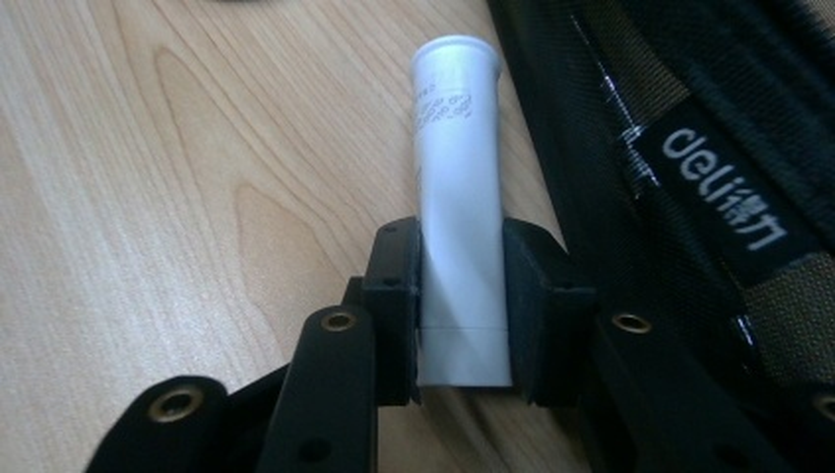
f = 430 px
Edge to edge, the white cylindrical tube spans 1.8 centimetres.
In the real world, the longest dimension of the white cylindrical tube is about 8.2 centimetres.
The z-distance from the camera to the white cylindrical tube is 10.3 centimetres.
